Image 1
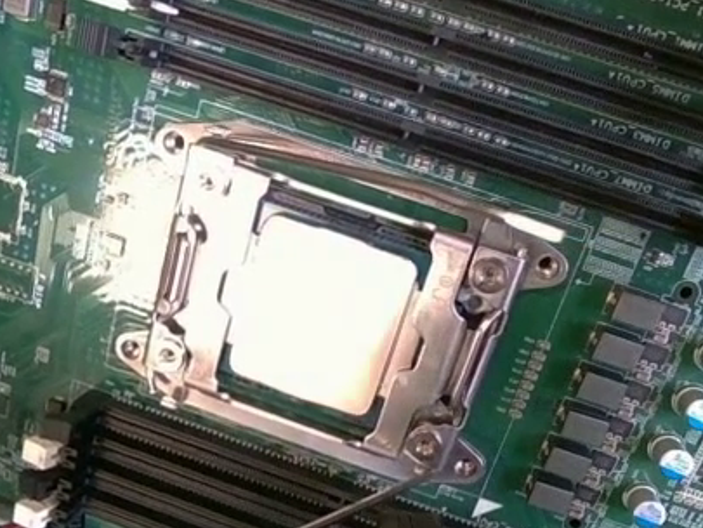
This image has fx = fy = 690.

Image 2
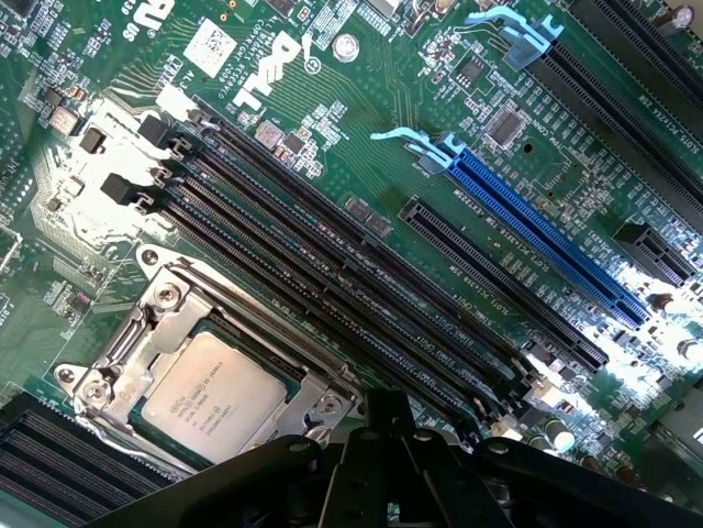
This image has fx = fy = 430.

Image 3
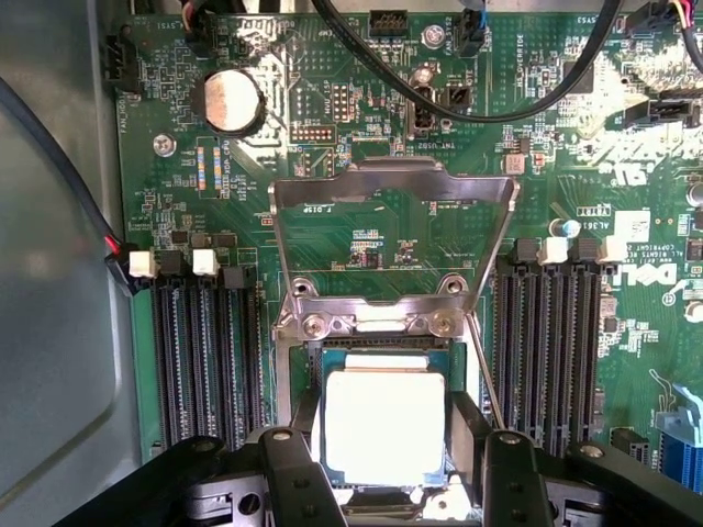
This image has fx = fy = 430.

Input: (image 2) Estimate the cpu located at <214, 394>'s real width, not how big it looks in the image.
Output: approximately 0.037 m
